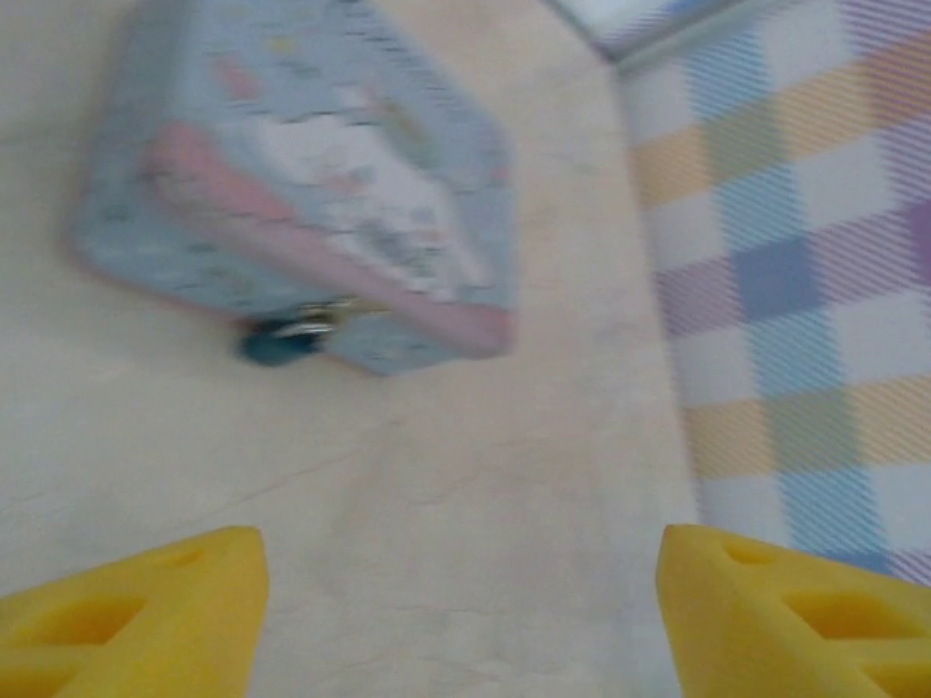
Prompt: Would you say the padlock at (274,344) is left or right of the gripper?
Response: left

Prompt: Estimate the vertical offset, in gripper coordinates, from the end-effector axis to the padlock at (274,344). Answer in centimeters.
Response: 4.1 down

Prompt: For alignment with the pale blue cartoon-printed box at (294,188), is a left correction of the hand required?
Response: yes

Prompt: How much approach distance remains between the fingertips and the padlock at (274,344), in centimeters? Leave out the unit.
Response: 15.0

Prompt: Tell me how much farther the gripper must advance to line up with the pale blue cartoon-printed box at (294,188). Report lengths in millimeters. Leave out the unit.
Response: 131

